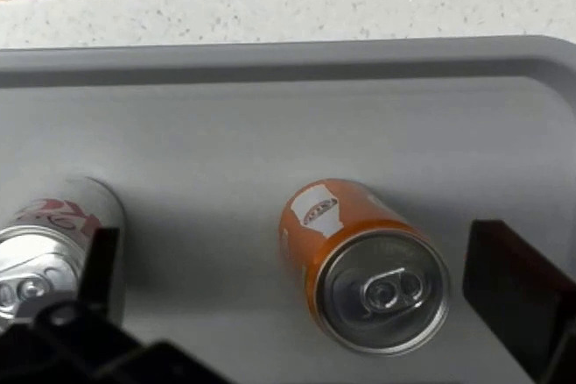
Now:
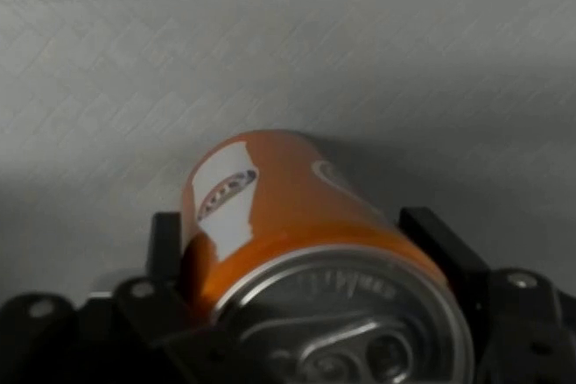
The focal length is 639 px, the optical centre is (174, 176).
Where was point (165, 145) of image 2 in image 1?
[273, 187]
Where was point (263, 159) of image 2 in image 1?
[339, 193]
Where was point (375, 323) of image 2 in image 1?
[404, 267]
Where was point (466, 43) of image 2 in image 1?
[461, 130]
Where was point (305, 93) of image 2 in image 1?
[361, 157]
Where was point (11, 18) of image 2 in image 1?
[185, 108]
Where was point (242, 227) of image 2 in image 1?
[336, 223]
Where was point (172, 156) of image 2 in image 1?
[277, 194]
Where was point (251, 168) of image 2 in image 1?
[333, 197]
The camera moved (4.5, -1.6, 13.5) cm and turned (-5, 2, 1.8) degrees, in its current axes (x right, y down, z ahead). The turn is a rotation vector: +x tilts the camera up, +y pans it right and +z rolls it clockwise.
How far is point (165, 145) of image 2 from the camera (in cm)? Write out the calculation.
Match in image 1: (273, 187)
Lens distortion: small
Without the rotation = (273, 187) rotated by (5, -2, -1.8) degrees = (250, 128)
Parallax in x = 250 - 165 = 85 px
Pixels from centre = 250 - 174 = 76 px
Depth = (focal length × move right - pixels from centre × move ahead) / parallax = (639 × 4.5 - 76 × 13.5) / 85 = (2875.5 - 1026) / 85 = 1849.5 / 85 = 21.8 cm
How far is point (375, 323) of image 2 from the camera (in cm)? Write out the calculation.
Match in image 1: (404, 267)
Lens distortion: small
Without the rotation = (404, 267) rotated by (5, -2, -1.8) degrees = (379, 203)
Parallax in y = 203 - 323 = -120 px
Pixels from centre = 203 - 176 = 27 px
Depth = (focal length × move down - pixels from centre × move ahead) / parallax = (639 × (-1.6) - 27 × 13.5) / (-120) = (-1022.4 - 364.5) / (-120) = -1386.9 / (-120) = 11.6 cm
